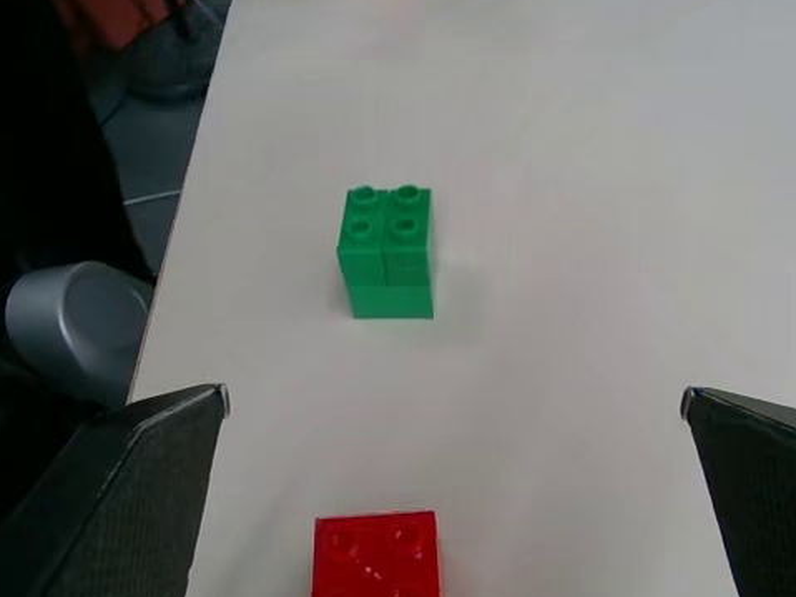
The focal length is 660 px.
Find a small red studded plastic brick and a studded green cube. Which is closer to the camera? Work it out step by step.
Small red studded plastic brick: at (376, 584), depth ≈ 15.0 cm
Studded green cube: at (386, 231), depth ≈ 21.7 cm
Compare the depths: 15.0 < 21.7
Closer to the camera: small red studded plastic brick
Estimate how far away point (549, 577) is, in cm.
17.9
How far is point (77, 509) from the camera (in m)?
0.061
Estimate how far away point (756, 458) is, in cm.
8.1
